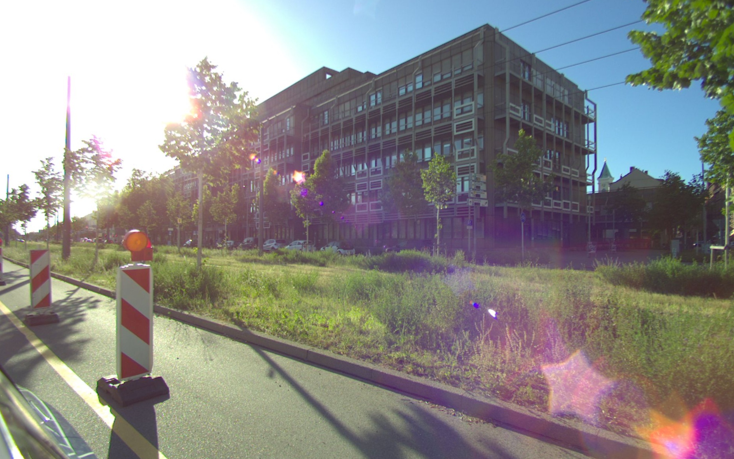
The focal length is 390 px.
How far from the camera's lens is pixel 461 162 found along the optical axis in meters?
37.0

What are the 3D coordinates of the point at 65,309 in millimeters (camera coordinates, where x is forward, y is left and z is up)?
(7992, 6269, -1608)

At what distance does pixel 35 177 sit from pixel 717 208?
148 ft

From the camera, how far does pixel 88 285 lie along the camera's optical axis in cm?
1121

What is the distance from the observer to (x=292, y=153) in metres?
57.5

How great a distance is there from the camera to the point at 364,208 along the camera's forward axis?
48.8 meters

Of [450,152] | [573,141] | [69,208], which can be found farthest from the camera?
[573,141]

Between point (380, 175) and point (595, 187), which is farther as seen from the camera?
point (595, 187)

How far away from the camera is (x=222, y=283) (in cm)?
991

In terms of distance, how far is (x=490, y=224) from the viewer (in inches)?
1422

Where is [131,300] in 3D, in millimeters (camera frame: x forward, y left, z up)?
(8497, 5204, -1514)

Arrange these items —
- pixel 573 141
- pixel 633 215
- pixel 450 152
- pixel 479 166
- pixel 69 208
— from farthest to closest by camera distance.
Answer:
1. pixel 633 215
2. pixel 573 141
3. pixel 450 152
4. pixel 479 166
5. pixel 69 208

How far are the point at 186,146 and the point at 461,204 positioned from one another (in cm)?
3033

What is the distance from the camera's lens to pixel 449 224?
45018 millimetres

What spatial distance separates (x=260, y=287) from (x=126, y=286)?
3.67 meters

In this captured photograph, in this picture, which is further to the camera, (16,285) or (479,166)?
(479,166)

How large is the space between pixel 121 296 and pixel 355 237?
4172 centimetres

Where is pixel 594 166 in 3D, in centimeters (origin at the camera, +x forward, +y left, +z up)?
(5046, -2940, 795)

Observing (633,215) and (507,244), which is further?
(633,215)

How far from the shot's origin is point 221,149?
984cm

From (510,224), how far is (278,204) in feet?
86.8

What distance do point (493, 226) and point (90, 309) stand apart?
33.1 m

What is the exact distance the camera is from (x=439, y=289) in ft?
24.8
